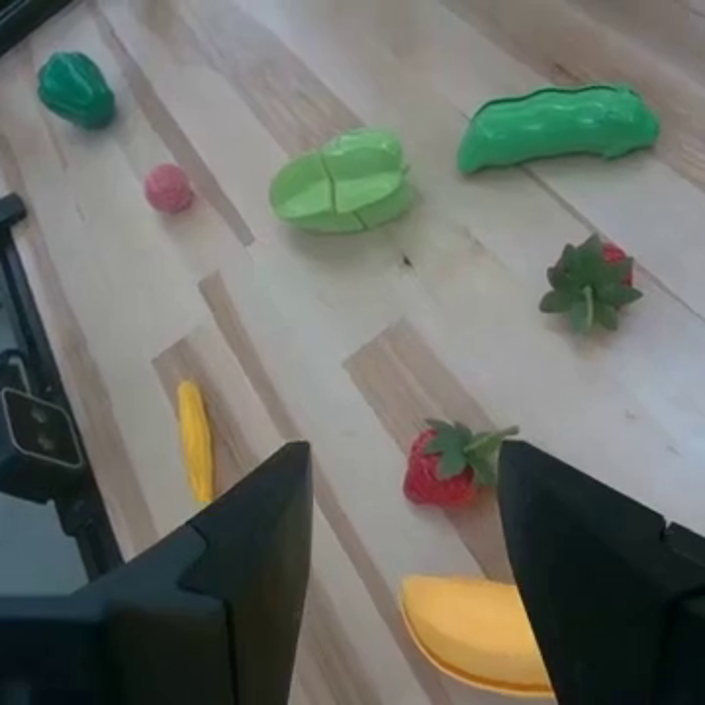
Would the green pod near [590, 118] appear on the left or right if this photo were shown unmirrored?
Right.
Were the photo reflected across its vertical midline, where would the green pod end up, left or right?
Left.
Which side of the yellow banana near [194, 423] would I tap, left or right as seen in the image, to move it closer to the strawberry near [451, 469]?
Left.
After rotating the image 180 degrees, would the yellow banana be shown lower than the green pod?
No.
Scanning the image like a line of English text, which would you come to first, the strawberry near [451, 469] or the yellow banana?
The yellow banana.
